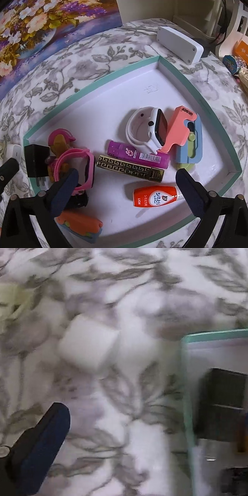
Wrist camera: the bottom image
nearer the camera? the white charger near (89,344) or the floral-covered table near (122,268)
white charger
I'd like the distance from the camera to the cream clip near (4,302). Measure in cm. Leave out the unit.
19.9
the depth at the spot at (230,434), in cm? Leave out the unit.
13.5
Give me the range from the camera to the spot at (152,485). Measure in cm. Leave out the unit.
16.7
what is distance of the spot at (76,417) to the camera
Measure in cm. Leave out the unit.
18.7
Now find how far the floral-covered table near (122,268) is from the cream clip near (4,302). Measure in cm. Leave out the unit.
13.0
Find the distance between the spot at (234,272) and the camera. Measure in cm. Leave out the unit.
20.6
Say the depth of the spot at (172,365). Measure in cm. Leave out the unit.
19.0
